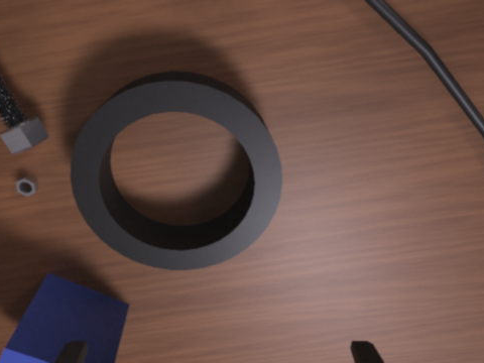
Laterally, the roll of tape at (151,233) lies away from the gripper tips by 3.7 centimeters to the left.
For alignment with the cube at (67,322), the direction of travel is left.
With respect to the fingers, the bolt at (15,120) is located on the left.
